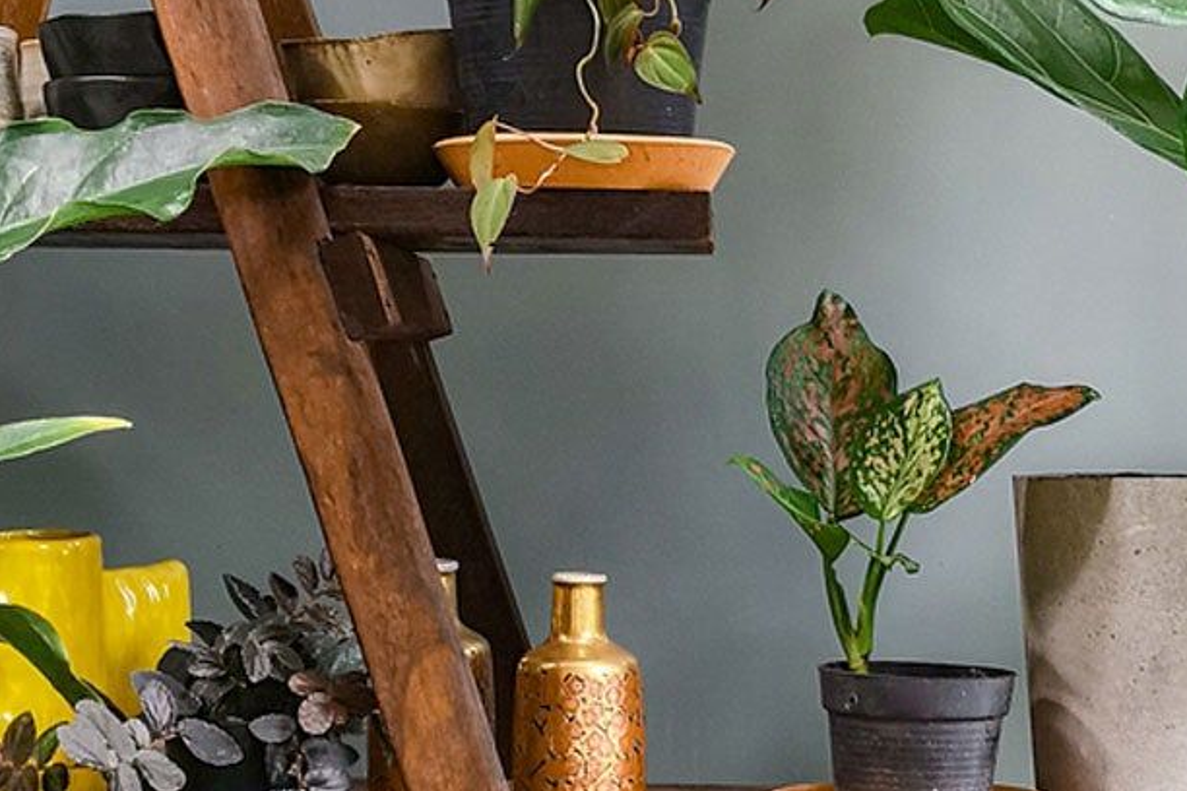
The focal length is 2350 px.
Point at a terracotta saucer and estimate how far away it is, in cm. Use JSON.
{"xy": [594, 179], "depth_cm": 92.9}
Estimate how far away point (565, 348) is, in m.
1.241
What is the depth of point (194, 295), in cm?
124.2
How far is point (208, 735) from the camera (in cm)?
95.4
